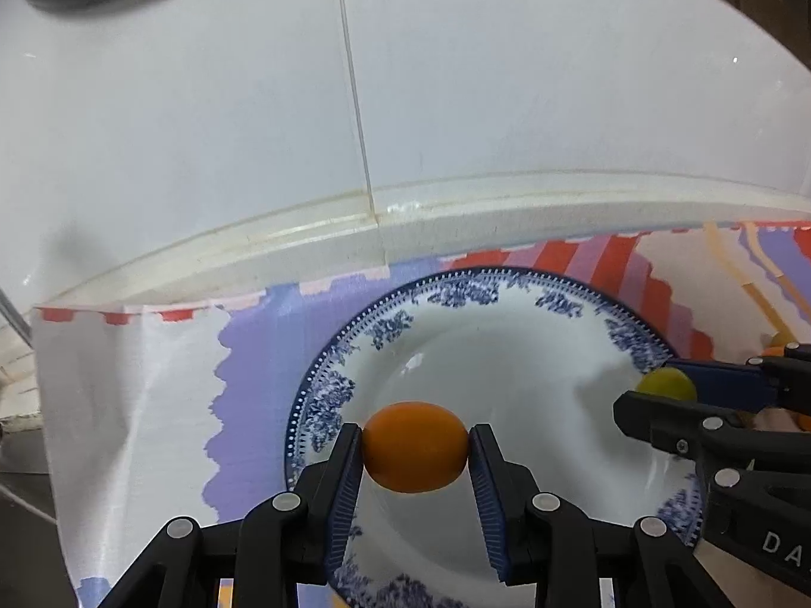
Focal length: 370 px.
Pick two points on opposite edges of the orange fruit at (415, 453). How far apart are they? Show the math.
True size ≈ 3.1 cm
Endpoints: (415, 401), (415, 494)
Size in the image = 494 - 401 = 93 px
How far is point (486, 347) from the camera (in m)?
0.202
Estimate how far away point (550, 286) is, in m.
0.219
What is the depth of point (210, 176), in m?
0.184
